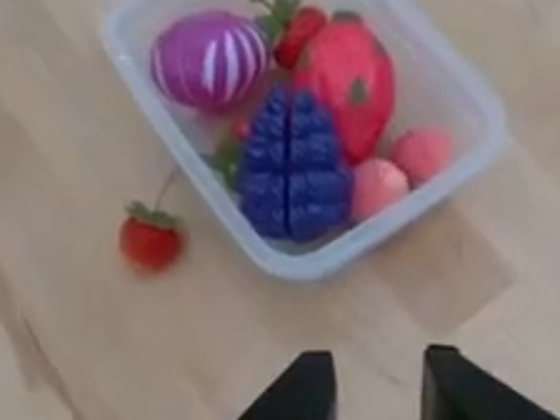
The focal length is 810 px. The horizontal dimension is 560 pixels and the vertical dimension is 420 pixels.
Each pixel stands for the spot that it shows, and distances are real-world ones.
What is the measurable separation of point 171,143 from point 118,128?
0.257 ft

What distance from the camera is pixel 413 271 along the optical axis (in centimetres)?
35.7

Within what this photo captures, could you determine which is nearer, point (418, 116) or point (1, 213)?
point (418, 116)

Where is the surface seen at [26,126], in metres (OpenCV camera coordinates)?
(-0.131, -0.043, 0.421)

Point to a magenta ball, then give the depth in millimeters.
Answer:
[211,56], 365 millimeters

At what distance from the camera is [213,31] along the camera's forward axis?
14.53 inches

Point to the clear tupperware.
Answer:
(298,86)

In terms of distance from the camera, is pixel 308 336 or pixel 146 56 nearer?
pixel 308 336

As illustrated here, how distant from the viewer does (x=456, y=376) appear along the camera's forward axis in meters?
0.092

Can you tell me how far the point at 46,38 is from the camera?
446 mm

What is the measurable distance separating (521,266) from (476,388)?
0.275 meters

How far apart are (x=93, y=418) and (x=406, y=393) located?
0.134m

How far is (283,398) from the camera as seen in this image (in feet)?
0.287

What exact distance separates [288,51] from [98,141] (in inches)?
4.20

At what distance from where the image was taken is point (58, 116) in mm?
421

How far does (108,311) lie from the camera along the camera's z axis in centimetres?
36.7

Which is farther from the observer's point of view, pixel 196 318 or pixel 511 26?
pixel 511 26

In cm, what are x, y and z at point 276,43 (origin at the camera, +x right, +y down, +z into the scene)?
(-0.2, -7.9, 39.1)

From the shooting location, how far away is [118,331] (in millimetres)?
362
